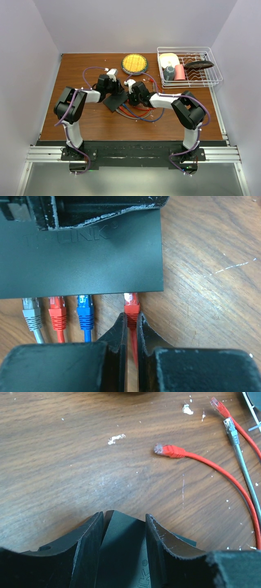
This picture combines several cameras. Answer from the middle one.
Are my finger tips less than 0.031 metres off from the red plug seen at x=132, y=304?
Yes.
